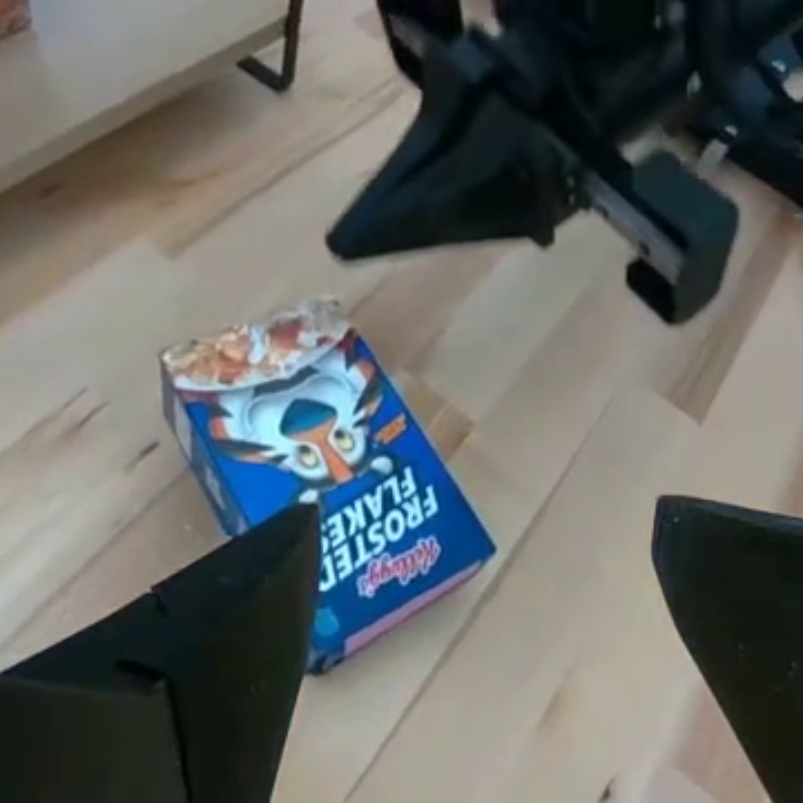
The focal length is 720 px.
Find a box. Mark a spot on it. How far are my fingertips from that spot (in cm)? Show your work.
Where the fingertips would meet: at (485, 534), depth: about 11.0 cm
Box: at (286, 411), depth: about 25.2 cm
Ahead = object depth - fingertip depth = 25.2 - 11.0 = 14.2 cm
Right of the fingertips: about -5.6 cm
Down from the fingertips: about -1.8 cm
Straight-line distance = sqrt(ahead^2 + right^2 + down^2) = sqrt(14.2^2 + (-5.6)^2 + (-1.8)^2) = 15.4 cm
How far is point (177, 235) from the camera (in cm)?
33.9
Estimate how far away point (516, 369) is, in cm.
35.3
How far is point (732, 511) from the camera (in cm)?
8.9
